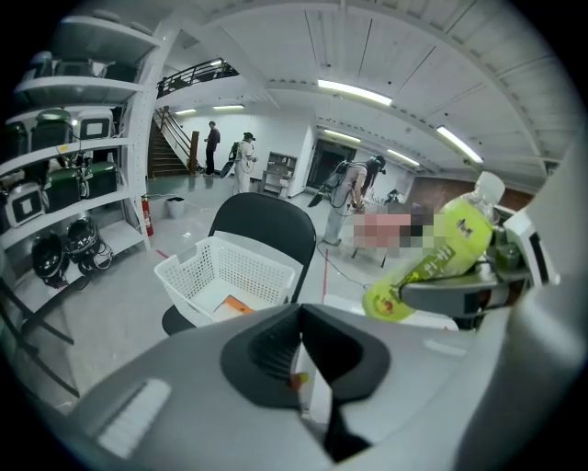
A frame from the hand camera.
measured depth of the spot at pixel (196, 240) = 135.4 centimeters
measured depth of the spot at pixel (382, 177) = 485.4 centimeters
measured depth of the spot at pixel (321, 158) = 537.5 centimeters
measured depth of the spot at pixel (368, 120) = 286.2 centimeters
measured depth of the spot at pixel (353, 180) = 162.1 centimeters
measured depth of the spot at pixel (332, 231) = 206.0 centimeters
